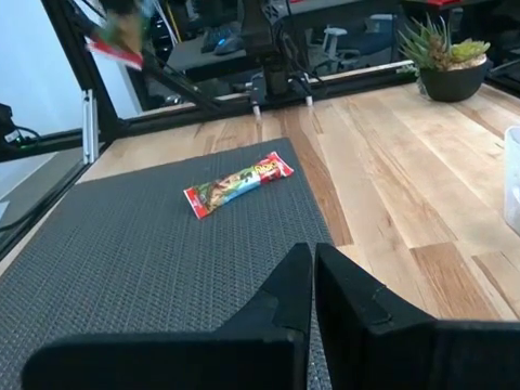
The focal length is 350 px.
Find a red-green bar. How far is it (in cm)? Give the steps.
Pixel: (239, 185)
Edges: (189, 205), (283, 160)
Size in the image = √((283 − 189)² + (205 − 160)²) = 104 px
Real size ≈ 13.9 cm
Depth = focal length × real size ÷ size in the image = 350 × 13.9 ÷ 104 = 46.8 cm
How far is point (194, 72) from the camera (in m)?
1.036
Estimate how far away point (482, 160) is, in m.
0.407
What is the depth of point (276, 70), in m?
0.686
